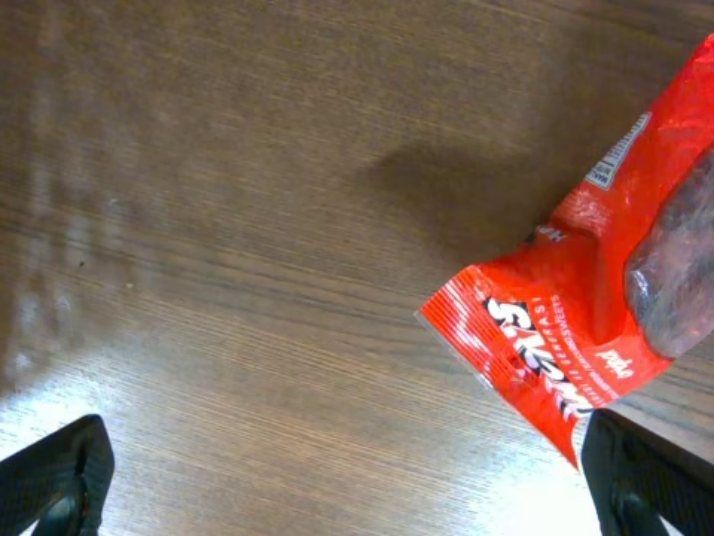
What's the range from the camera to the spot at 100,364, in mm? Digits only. 272
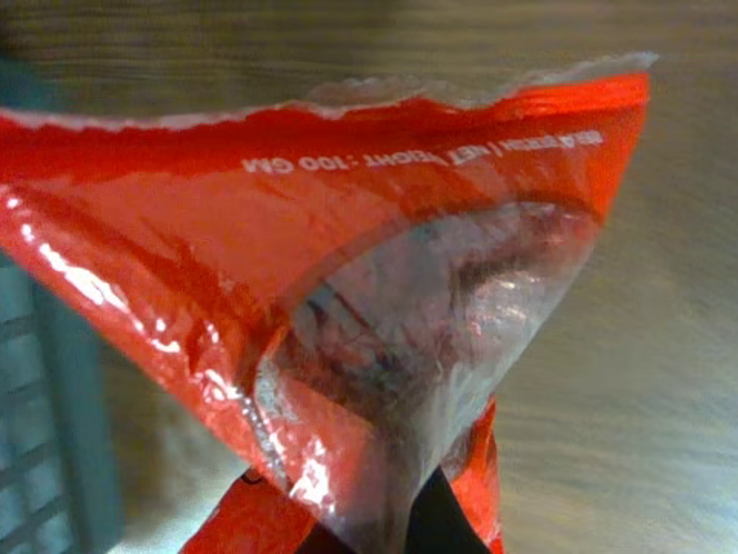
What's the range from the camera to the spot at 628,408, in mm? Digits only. 195
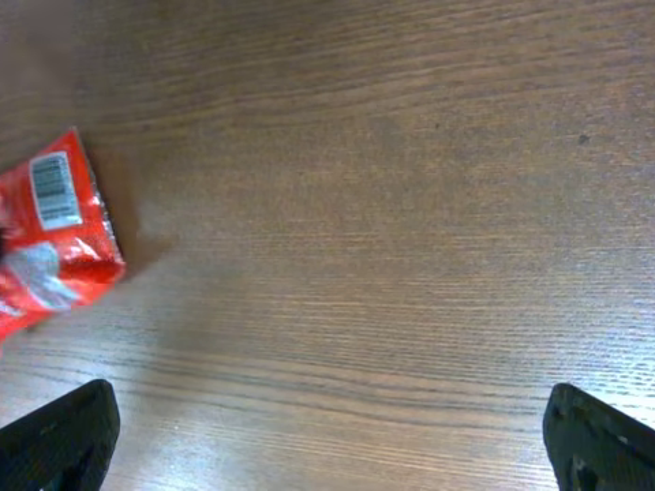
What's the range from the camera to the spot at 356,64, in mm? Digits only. 224
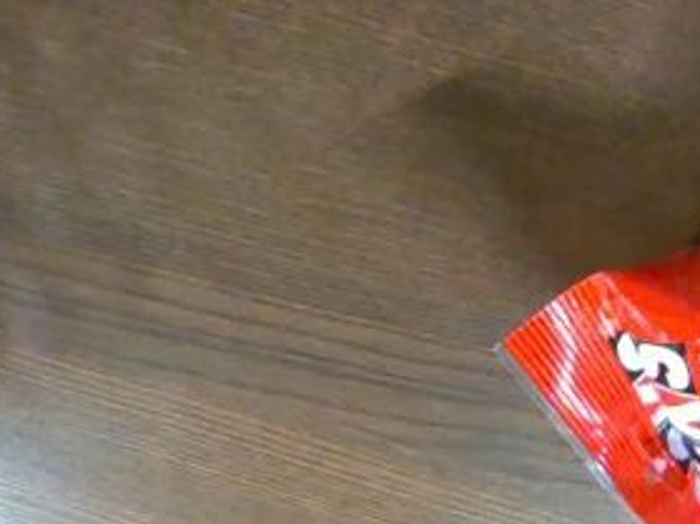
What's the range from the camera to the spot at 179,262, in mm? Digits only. 250
